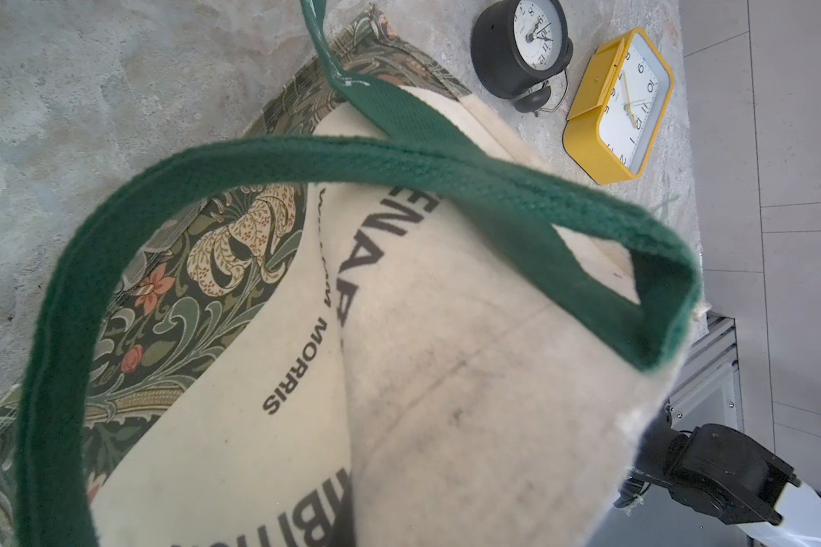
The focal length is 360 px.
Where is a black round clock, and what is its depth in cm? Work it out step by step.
Pixel: (520, 33)
Edge pixels: (477, 18), (565, 66)
Size in the image = √((565 - 477)² + (66 - 18)²) = 100 px
Physical size ≈ 10.2 cm
Distance from the camera = focal length · physical size / size in the image = 360 · 10.2 / 100 = 36.7 cm
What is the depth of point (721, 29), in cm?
56.6
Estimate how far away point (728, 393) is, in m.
0.66
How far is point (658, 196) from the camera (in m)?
0.58
